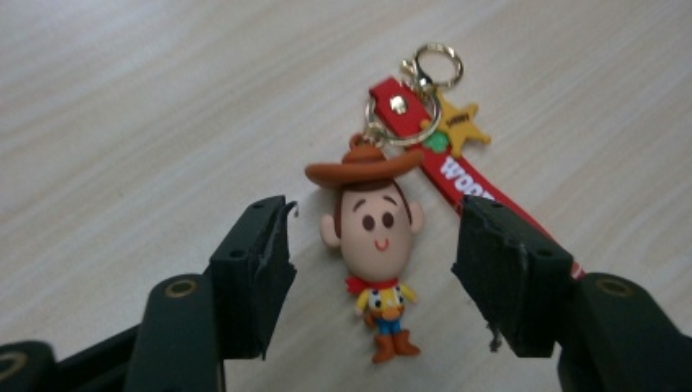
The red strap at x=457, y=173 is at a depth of 5.4 in.
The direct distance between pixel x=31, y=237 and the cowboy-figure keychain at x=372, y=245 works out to 4.9 in.
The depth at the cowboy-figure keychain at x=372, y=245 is 4.4 in.
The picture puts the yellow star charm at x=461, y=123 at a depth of 5.6 in.
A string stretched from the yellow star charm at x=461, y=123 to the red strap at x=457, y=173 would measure 0.8 in.
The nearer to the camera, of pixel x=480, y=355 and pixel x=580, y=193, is pixel x=480, y=355.
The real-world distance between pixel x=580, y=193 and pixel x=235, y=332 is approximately 5.6 in.
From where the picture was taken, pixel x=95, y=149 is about 5.5 in away.
